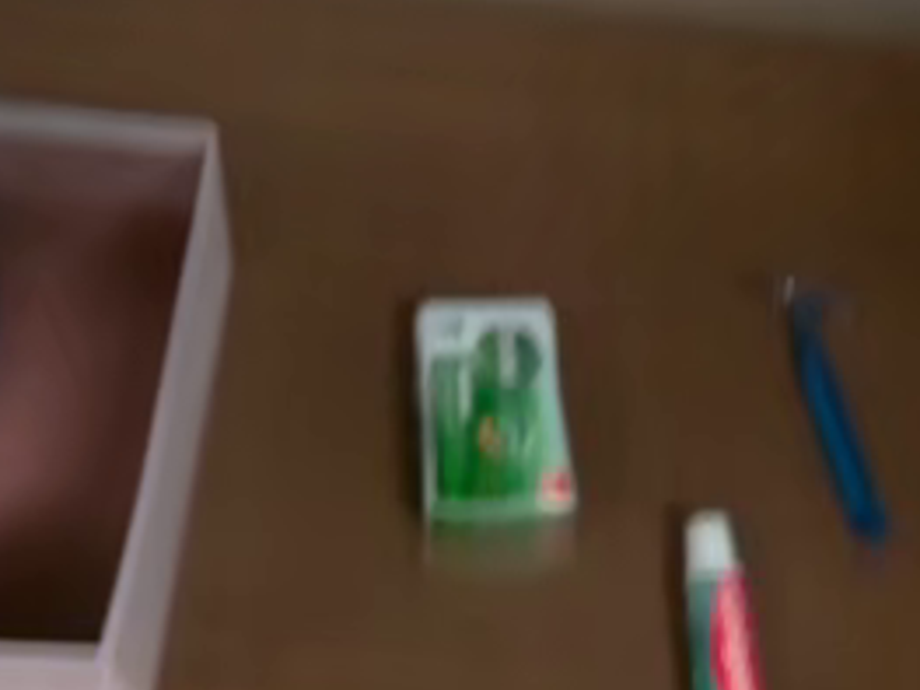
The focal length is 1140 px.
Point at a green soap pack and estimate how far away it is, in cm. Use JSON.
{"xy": [491, 397], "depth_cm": 44.2}
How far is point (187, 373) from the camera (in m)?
0.397
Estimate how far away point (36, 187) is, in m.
0.449
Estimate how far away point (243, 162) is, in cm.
52.6
